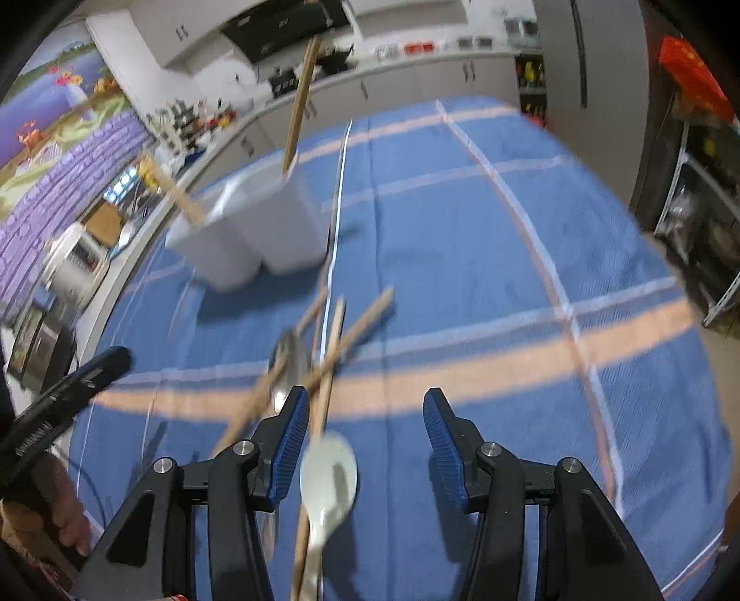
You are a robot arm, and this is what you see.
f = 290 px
(1) How far is the loose chopsticks at (356, 326) from me, looking through this camera in cm? Leave out the unit.
Solution: 21.0
(2) Say whether the spot at pixel (334, 116) is located less than 96 cm from the camera that shot this.
Solution: No.
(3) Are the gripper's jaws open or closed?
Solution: Open
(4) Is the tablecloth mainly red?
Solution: No, it's mainly blue
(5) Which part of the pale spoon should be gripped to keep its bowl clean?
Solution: Its handle
